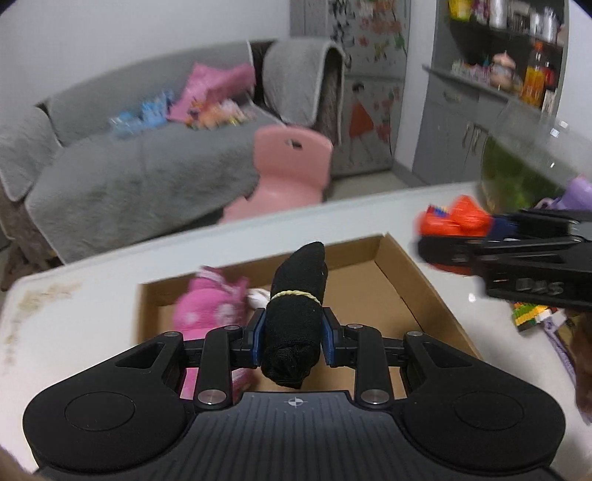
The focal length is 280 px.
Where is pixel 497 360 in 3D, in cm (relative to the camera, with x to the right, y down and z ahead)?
(25.7, 13.9, 26.0)

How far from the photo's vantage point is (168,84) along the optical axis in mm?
1110

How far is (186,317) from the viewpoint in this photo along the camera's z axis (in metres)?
0.242

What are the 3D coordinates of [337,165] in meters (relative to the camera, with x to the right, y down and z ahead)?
(0.230, -0.457, 1.418)

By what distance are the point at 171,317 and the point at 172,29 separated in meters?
1.542

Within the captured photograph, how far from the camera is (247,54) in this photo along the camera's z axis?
1.172 m

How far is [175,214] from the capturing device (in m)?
1.023

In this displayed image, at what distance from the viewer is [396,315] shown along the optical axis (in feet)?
1.044

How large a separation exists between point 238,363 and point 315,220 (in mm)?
379

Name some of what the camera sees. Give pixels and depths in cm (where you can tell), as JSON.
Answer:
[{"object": "brown cardboard box", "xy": [418, 292], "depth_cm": 30.5}, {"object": "yellow band", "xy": [296, 293]}]

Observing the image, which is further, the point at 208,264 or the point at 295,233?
the point at 295,233

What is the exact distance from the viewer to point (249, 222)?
1.485ft

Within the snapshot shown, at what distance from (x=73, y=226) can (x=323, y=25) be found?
1375 mm

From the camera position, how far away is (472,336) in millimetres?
290

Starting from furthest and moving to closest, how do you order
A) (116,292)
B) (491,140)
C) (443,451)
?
(491,140), (116,292), (443,451)

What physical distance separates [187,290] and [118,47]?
1544 mm

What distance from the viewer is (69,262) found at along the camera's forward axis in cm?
93.5

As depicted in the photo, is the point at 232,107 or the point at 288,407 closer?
the point at 288,407
